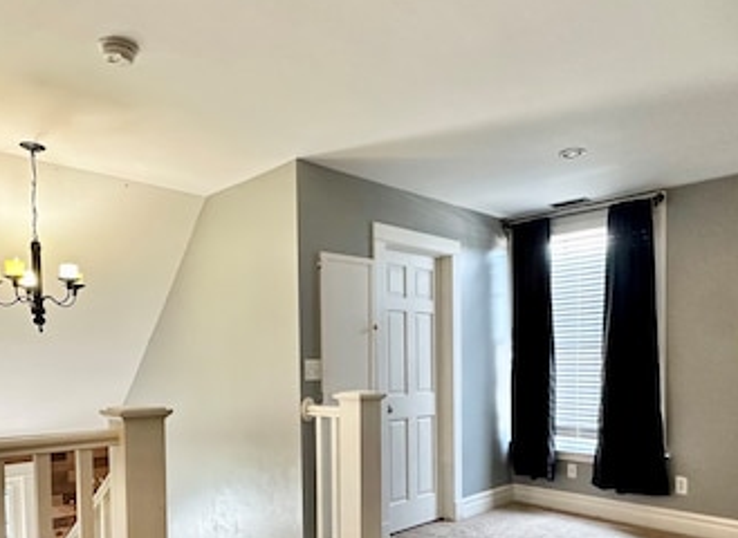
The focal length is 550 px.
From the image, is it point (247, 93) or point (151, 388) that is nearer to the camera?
point (247, 93)

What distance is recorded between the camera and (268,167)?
3593 mm

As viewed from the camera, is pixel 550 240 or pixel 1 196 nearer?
pixel 1 196

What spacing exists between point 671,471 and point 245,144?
3.46m

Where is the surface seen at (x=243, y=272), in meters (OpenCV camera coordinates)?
(-0.83, 0.06, 3.74)

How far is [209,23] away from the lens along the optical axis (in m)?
2.18

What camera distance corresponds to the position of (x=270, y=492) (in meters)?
3.29

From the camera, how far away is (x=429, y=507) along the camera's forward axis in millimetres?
3870

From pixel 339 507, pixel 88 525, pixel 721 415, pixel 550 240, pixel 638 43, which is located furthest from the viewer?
pixel 550 240

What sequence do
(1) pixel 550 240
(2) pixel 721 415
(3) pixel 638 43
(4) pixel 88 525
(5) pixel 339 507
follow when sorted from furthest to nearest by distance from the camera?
(1) pixel 550 240, (2) pixel 721 415, (5) pixel 339 507, (3) pixel 638 43, (4) pixel 88 525

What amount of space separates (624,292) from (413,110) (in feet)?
6.95

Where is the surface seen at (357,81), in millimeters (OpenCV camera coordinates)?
(-43, -772, 2575)

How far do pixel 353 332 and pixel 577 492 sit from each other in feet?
7.24

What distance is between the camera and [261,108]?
9.21ft

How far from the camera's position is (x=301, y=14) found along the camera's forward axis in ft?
6.98

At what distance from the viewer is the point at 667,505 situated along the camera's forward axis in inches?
140

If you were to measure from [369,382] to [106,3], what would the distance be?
238cm

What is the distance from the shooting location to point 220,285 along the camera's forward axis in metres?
3.93

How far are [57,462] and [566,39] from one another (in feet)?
16.9

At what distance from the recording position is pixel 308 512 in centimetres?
307

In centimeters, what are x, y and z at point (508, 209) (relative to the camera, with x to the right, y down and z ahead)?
(111, -42, 450)

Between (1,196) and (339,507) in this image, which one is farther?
(1,196)

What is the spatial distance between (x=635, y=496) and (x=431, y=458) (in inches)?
58.5
